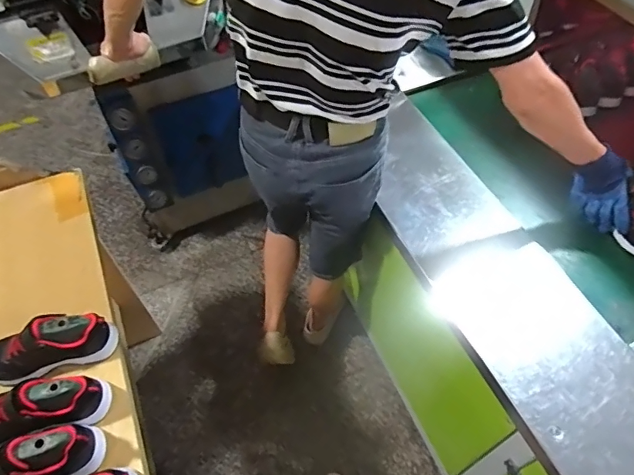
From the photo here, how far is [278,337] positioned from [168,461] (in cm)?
51.5

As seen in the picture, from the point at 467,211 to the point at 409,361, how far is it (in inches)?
25.87

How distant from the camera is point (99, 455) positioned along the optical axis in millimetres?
668

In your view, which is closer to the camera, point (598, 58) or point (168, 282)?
point (598, 58)

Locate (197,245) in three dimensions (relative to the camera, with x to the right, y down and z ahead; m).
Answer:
(-0.481, 0.032, 1.873)

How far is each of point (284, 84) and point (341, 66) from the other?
101mm

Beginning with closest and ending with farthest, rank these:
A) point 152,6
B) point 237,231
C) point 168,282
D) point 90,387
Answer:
point 90,387
point 152,6
point 168,282
point 237,231

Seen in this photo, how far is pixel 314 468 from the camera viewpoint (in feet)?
4.399

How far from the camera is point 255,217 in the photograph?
6.439 ft

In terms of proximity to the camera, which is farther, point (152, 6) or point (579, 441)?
point (152, 6)

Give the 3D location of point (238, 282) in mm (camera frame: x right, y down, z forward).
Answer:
(-297, 170, 1748)

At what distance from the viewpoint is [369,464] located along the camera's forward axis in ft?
4.520

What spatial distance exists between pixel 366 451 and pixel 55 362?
969 mm

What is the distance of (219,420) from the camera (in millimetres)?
1410

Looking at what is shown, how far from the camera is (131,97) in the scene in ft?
4.322

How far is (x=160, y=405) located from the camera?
4.877ft

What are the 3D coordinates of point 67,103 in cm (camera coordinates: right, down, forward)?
(-131.7, -70.7, 247.4)

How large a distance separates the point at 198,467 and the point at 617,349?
113.5 centimetres

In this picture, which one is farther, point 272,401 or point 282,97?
point 272,401

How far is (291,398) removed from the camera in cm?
143.1

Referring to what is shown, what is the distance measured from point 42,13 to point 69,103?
168.5 cm

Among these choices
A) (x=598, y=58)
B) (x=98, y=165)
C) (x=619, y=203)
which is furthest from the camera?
(x=98, y=165)

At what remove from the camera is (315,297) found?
1583mm
